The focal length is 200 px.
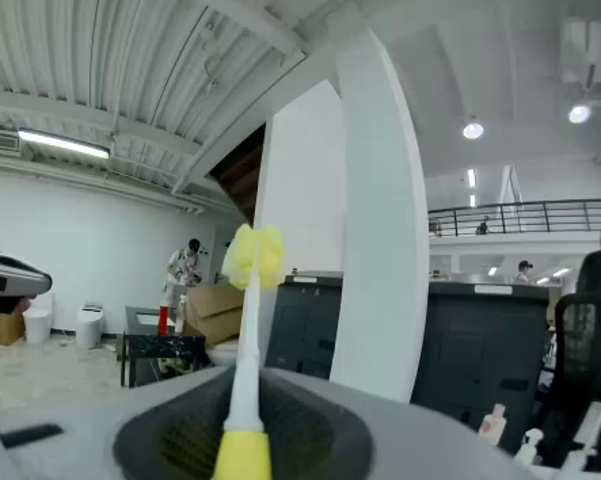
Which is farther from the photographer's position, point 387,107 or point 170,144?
point 170,144

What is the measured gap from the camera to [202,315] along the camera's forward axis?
1252 millimetres

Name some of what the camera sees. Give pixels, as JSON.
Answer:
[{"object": "brush", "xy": [240, 468]}]

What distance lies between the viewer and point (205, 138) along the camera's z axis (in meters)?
2.145

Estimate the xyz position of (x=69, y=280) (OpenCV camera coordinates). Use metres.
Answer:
(-3.404, 0.474, 1.818)

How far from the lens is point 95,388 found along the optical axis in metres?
0.950

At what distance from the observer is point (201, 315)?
4.079 ft

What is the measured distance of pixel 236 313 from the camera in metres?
1.509

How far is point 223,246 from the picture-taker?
3.986 m

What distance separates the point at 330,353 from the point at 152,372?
1558 mm

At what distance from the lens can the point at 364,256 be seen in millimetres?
602

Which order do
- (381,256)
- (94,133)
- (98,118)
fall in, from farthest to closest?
(94,133)
(98,118)
(381,256)

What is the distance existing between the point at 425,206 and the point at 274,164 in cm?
114.8

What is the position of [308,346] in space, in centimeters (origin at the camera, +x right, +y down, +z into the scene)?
(5.6, 52.0, 93.1)

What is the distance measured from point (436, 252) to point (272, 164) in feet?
16.846

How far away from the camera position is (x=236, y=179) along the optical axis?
2.673m

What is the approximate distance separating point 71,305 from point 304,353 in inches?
139.70

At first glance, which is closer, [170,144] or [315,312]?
[315,312]
